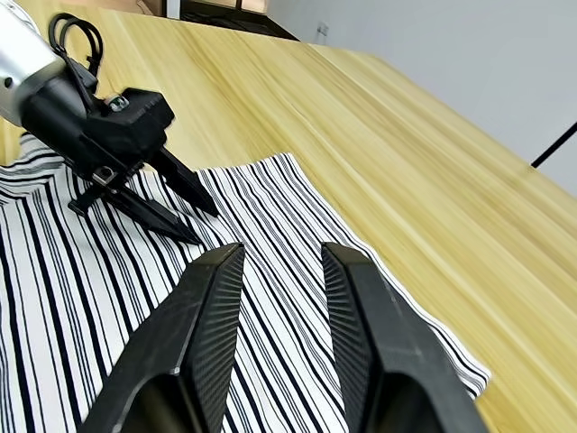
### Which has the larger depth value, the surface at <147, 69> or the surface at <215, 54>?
surface at <215, 54>

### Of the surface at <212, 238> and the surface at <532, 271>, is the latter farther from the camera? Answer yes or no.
Yes

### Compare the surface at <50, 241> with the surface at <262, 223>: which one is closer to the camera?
surface at <50, 241>

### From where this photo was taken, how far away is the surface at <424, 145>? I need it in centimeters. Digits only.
53.5

